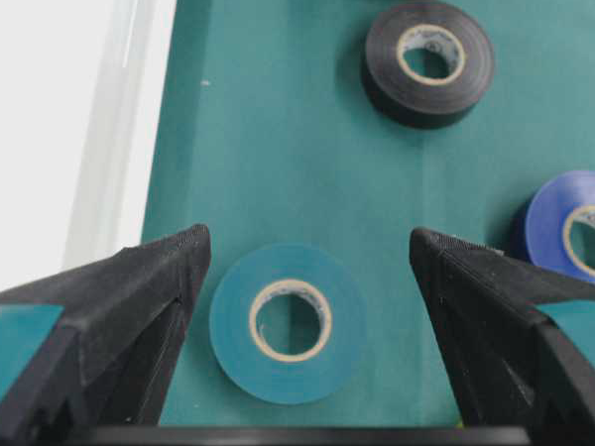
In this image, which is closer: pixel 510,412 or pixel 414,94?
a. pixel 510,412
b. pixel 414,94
a. pixel 510,412
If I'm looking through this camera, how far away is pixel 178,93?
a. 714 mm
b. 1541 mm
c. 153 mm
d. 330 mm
d. 330 mm
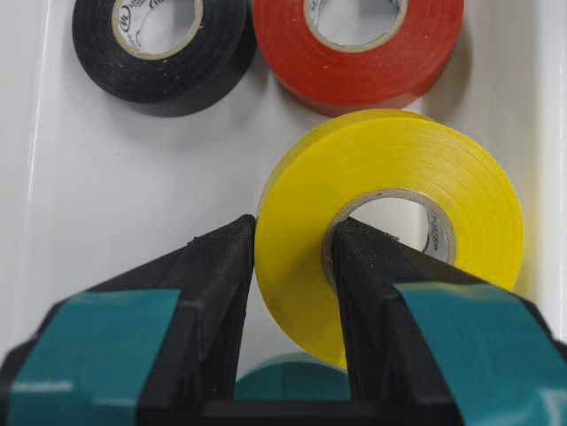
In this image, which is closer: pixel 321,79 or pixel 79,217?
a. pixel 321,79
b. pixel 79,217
a. pixel 321,79
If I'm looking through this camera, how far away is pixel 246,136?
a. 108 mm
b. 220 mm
b. 220 mm
